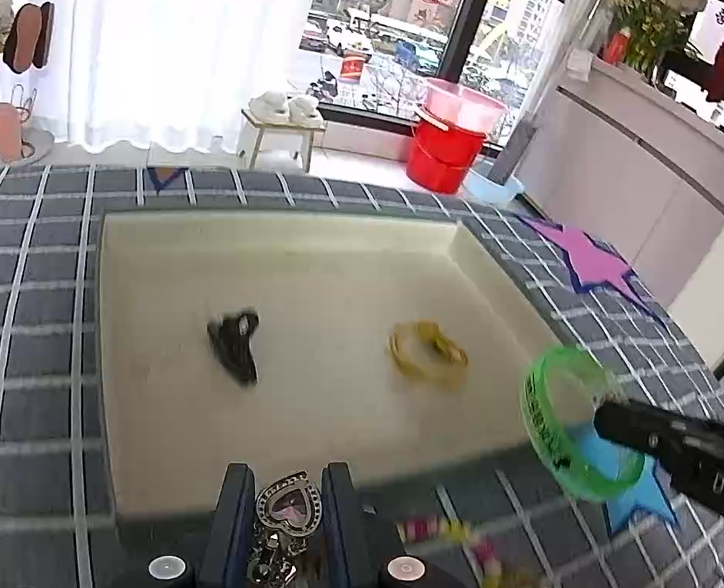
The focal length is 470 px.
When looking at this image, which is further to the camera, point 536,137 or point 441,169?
point 536,137

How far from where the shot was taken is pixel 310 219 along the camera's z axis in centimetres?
34.3

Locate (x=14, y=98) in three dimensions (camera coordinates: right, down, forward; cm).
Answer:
(-124.6, -79.7, 132.0)

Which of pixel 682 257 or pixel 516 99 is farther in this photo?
pixel 516 99

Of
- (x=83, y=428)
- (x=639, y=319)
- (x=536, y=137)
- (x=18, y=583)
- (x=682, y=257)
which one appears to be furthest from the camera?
(x=536, y=137)

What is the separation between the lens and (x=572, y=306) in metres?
0.432

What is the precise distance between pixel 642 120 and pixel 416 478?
1.955m

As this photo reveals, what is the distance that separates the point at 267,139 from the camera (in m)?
1.730

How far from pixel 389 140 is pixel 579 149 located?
87.4 centimetres

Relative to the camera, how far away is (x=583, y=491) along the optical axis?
16.4cm

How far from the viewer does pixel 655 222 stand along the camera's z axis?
5.057 feet

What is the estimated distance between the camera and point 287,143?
1803 mm

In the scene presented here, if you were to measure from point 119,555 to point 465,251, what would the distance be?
346 millimetres

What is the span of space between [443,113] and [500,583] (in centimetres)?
190.7

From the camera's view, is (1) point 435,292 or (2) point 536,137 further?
(2) point 536,137

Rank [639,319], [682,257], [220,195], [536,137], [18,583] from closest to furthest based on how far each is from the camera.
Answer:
[18,583] → [220,195] → [639,319] → [682,257] → [536,137]

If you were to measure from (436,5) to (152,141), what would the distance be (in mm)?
1362

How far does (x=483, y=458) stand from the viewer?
0.703ft

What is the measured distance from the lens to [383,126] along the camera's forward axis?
2.066 metres

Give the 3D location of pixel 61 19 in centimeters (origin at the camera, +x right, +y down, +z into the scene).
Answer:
(-99.0, -102.7, 122.3)

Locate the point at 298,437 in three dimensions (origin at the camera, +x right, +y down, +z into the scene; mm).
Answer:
(-30, 69, 221)

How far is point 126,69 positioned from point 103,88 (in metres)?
0.116

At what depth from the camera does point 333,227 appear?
35.5 centimetres
